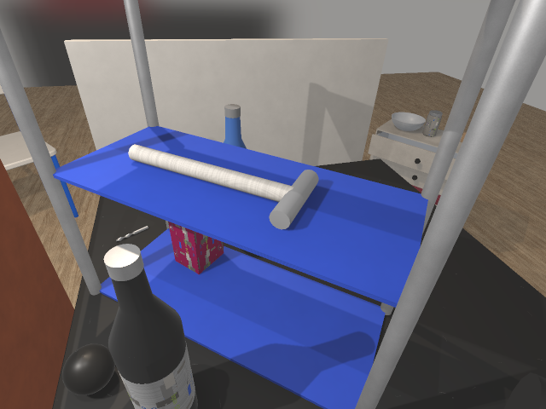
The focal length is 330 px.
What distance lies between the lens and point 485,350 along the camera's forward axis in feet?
1.828

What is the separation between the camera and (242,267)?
2.245ft

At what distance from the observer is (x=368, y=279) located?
1.090ft

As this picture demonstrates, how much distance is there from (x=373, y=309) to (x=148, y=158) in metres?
0.473

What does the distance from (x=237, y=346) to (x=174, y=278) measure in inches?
7.82

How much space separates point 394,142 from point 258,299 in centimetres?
137.6

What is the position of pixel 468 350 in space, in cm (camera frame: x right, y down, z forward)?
(33.2, 24.8, 55.6)

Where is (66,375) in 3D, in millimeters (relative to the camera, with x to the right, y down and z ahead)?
(-279, 231, 443)

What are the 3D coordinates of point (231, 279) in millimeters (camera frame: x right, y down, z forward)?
(-83, 150, 657)

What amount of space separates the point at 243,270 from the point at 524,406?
18.53 inches

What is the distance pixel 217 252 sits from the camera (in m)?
0.691

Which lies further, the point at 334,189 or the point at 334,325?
the point at 334,325

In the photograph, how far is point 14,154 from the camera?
175.5 cm

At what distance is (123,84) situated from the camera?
2.898 ft

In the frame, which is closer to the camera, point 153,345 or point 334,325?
point 153,345

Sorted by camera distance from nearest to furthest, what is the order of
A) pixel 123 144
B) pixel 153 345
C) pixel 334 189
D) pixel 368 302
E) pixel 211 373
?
1. pixel 153 345
2. pixel 334 189
3. pixel 211 373
4. pixel 123 144
5. pixel 368 302

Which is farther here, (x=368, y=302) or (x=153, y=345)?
(x=368, y=302)

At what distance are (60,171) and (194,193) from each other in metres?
0.210

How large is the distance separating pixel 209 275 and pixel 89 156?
0.309 m

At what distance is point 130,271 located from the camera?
28.5 centimetres

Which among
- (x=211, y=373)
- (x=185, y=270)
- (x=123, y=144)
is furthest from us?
(x=185, y=270)

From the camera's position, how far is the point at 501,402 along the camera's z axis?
1.604 ft

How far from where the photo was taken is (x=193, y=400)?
0.435 m
